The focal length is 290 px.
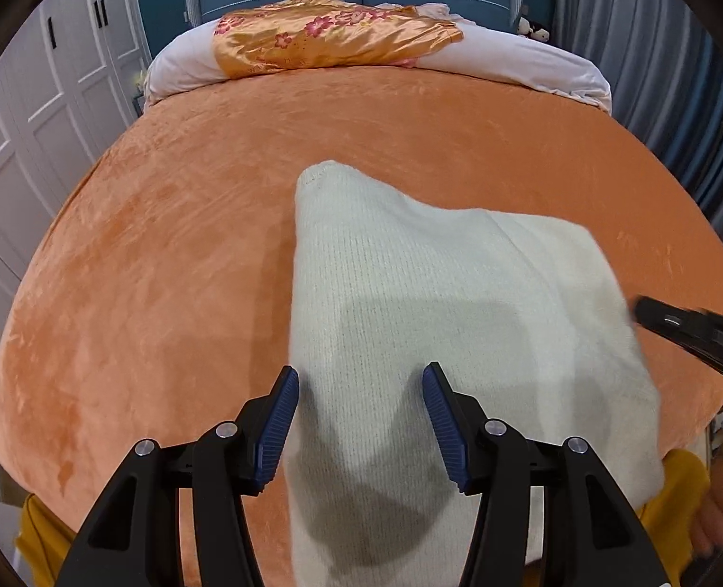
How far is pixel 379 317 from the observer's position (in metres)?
0.132

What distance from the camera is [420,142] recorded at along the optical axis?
36.8 cm

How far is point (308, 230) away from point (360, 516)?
15.0 cm

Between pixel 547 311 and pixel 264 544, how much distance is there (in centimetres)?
23.0

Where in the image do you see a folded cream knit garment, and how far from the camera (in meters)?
[431, 313], 0.135 meters

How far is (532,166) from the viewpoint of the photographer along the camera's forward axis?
0.348 m

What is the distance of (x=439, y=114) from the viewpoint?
43.4 cm

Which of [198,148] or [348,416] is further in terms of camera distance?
[198,148]

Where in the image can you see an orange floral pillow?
(331, 38)

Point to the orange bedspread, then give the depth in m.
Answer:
[171, 266], 0.258 m

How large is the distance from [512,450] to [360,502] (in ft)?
0.218

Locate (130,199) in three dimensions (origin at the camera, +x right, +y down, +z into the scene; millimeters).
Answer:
(-361, -150, 337)

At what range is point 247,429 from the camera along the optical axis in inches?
2.96

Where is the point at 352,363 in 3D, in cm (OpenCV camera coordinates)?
(-0.4, 2.9, 12.1)

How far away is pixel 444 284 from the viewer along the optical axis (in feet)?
0.473

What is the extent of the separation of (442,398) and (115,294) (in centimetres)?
33.3

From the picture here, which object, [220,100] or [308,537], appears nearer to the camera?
[308,537]

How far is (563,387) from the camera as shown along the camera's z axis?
128 millimetres

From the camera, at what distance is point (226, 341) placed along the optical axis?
8.29 inches

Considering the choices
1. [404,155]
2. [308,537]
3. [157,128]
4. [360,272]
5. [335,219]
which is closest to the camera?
[308,537]
